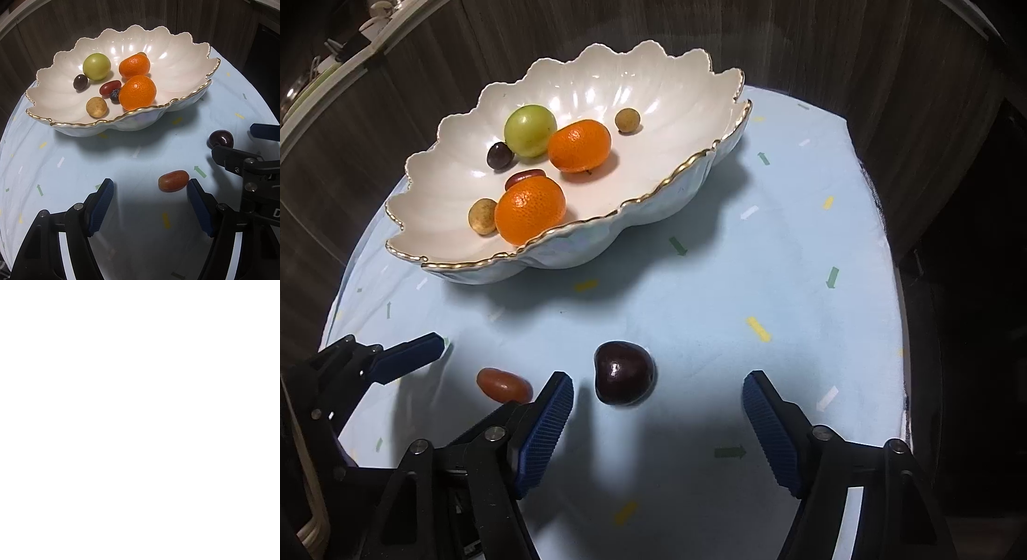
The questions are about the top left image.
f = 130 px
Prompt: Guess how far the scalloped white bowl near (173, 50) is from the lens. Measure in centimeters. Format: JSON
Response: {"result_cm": 20.7}

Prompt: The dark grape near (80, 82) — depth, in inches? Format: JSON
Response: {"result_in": 7.3}

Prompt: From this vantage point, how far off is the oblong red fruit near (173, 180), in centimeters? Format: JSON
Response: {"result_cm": 11.2}

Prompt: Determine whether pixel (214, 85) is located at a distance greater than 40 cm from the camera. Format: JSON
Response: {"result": false}

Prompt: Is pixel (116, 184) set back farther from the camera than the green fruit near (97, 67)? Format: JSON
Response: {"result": false}

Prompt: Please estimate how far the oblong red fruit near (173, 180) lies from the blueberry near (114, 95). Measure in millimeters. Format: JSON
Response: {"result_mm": 128}

